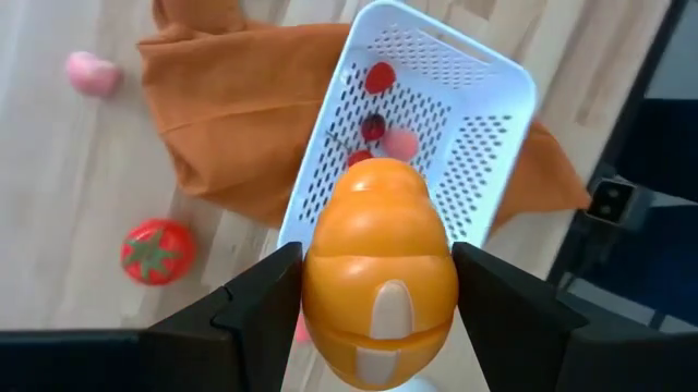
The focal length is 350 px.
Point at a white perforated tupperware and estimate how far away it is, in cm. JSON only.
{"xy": [420, 120], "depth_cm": 33.2}
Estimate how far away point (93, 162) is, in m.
0.290
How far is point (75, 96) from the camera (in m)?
0.279
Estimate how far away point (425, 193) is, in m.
0.103
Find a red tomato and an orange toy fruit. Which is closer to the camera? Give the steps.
Red tomato: pixel (158, 250), depth ~ 26.9 cm
Orange toy fruit: pixel (380, 271), depth ~ 8.4 cm
Compare the depths: 8.4 < 26.9
Closer to the camera: orange toy fruit
